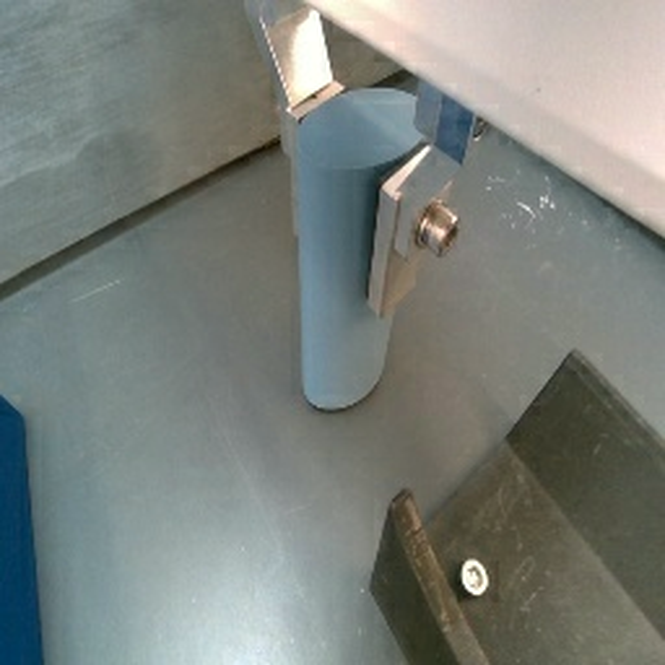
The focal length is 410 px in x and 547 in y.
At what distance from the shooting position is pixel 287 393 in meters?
0.200

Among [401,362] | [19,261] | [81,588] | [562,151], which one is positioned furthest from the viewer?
[19,261]

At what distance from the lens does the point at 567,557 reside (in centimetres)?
15.7

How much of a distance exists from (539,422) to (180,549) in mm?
155

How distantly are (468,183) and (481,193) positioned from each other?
0.034 ft

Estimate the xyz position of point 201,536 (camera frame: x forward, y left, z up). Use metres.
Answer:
(0.171, 0.052, -0.064)

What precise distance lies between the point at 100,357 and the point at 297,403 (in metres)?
0.107

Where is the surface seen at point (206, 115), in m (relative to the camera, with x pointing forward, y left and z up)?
(0.263, 0.077, 0.107)

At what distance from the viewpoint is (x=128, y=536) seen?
0.562ft

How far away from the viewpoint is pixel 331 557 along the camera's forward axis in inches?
6.53

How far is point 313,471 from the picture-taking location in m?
0.182

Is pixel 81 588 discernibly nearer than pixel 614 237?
Yes

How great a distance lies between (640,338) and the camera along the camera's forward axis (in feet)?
0.686

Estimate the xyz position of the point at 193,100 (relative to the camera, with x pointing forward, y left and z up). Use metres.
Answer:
(0.259, 0.084, 0.113)

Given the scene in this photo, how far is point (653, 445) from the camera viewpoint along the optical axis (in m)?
0.146

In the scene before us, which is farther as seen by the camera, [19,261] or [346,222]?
[19,261]

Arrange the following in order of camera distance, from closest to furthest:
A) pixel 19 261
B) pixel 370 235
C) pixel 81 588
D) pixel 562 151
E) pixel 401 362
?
pixel 562 151, pixel 370 235, pixel 81 588, pixel 401 362, pixel 19 261

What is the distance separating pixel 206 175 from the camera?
27.5 centimetres

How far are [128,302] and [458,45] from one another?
0.687ft

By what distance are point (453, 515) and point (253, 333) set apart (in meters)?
0.118

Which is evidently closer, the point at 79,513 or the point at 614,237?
the point at 79,513

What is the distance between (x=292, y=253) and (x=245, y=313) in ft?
0.141

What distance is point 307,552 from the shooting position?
0.547ft
